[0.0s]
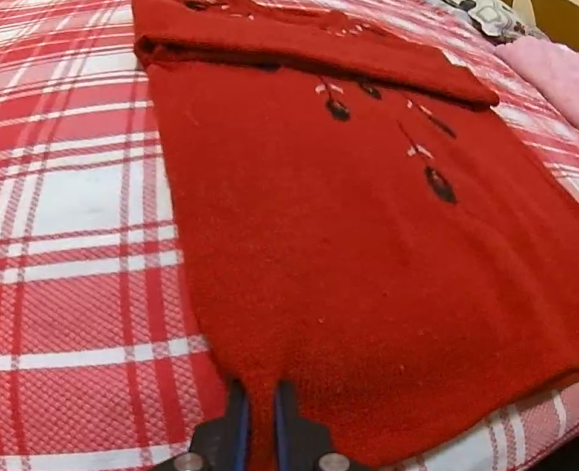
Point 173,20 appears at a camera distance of 276 mm.
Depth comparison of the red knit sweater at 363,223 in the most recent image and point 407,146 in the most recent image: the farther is point 407,146 in the most recent image.
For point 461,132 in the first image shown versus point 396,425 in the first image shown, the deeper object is point 461,132 in the first image shown.
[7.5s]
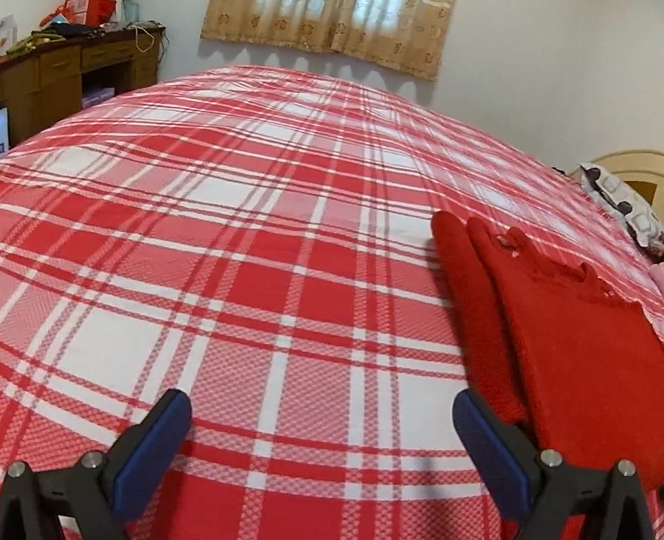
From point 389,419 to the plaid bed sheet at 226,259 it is 125 mm.
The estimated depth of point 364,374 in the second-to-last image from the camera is 125 mm.
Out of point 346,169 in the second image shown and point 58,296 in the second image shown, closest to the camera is point 58,296 in the second image shown.
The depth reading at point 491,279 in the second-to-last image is 176 mm.
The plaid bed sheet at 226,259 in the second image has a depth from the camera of 178 mm.
